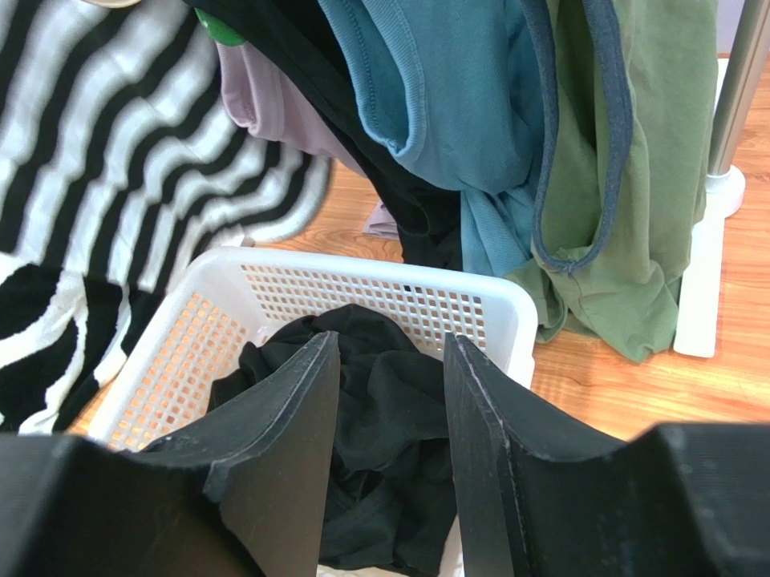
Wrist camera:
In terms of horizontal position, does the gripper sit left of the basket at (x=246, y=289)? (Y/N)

N

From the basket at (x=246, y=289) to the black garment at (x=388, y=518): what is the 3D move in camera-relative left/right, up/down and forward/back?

14.9 cm right, then 16.4 cm down, then 16.7 cm back

